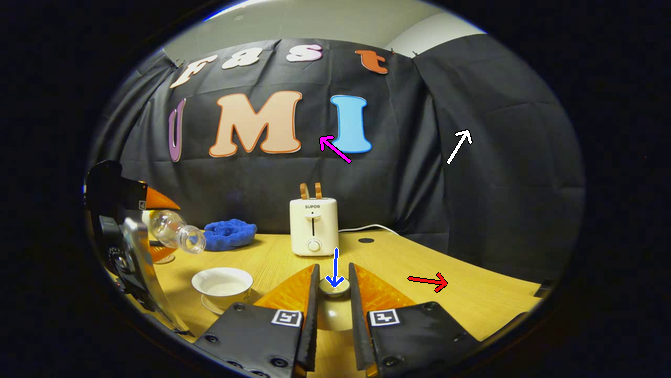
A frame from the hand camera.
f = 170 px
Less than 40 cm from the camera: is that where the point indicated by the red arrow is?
yes
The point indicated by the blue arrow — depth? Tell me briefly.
Roughly 10.9 cm from the viewpoint.
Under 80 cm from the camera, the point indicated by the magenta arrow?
yes
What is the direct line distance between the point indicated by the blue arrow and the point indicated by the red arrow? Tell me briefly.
25.4 cm or so.
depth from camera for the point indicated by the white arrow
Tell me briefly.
About 48.7 cm from the camera.
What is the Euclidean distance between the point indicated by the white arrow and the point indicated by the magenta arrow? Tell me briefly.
About 61.2 cm.
